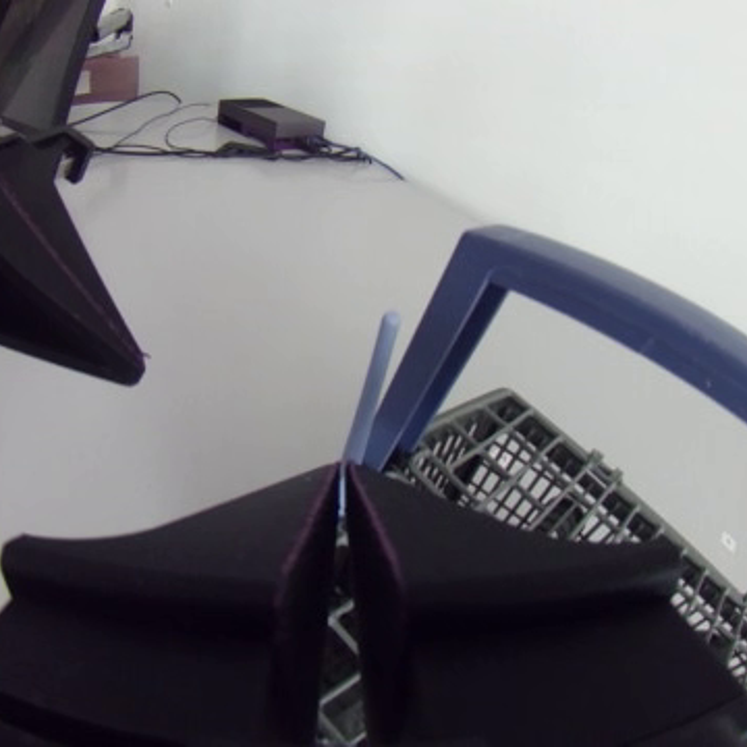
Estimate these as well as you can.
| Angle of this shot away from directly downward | 50° |
